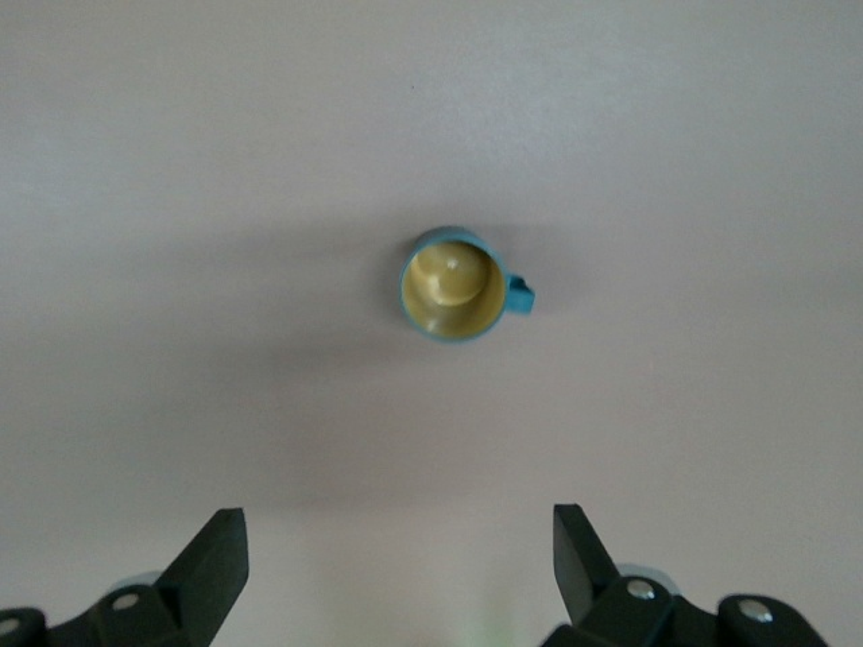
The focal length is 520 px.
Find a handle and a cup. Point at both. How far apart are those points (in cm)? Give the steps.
Handle: pixel (519, 295), depth ≈ 44.7 cm
Cup: pixel (456, 283), depth ≈ 48.0 cm
Difference in the image plane ≈ 5.4 cm
Depth difference = 48.0 − 44.7 = 3.3 cm
Straight-line distance = √(difference in the image plane² + depth difference²) = √(5.4² + 3.3²) = 6.3 cm
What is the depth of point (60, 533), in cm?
57.6
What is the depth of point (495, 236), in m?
0.470
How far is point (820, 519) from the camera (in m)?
0.549
